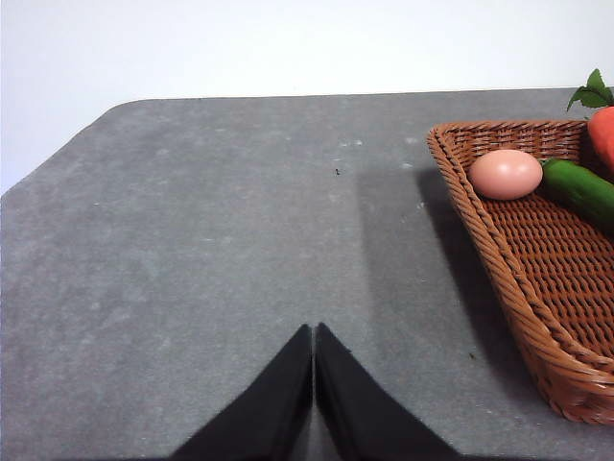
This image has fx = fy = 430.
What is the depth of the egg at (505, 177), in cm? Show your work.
True size ≈ 4.3 cm
Edges: (505, 149), (505, 199)
Size in pixels = 199 − 149 = 50 px
Distance from the camera = focal length × true size / size in pixels = 430 × 4.3 / 50 = 37.0 cm
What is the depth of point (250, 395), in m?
0.084
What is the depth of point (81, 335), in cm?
28.2
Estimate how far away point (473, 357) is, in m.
0.259
